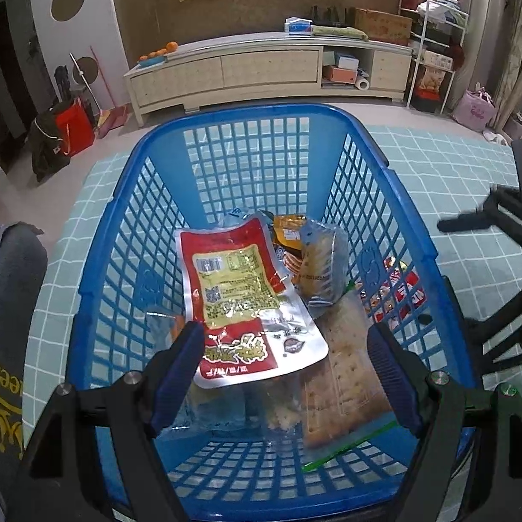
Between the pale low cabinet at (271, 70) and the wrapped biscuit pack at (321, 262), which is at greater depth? the pale low cabinet
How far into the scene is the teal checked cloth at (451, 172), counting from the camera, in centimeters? about 32.4 cm
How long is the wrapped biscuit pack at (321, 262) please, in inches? about 2.6 in
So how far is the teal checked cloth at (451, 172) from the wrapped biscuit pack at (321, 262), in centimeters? about 30.4 cm
